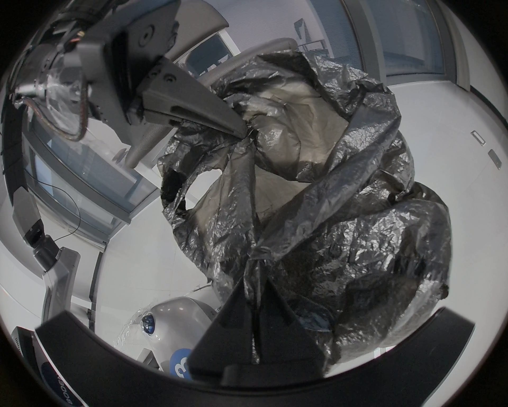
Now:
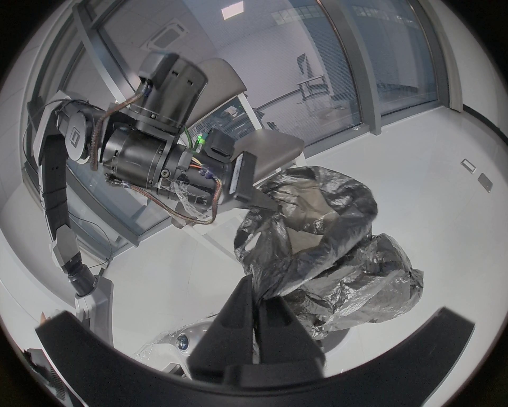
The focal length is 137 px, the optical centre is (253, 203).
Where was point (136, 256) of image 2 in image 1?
[128, 234]
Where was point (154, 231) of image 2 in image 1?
[144, 206]
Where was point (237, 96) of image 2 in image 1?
[219, 33]
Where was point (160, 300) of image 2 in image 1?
[149, 276]
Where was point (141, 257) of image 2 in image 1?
[133, 234]
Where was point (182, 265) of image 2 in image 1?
[169, 236]
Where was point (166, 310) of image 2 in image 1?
[154, 286]
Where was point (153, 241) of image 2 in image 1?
[143, 216]
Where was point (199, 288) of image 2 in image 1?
[185, 259]
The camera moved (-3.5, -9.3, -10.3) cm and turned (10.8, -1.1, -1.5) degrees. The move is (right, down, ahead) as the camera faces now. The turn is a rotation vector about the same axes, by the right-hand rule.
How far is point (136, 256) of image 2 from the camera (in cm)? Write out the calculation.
In image 1: (128, 234)
Lens distortion: too large to triangulate
Depth ≈ 133.5 cm
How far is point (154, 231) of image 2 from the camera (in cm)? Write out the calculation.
In image 1: (144, 206)
Lens distortion: too large to triangulate
Depth ≈ 143.8 cm
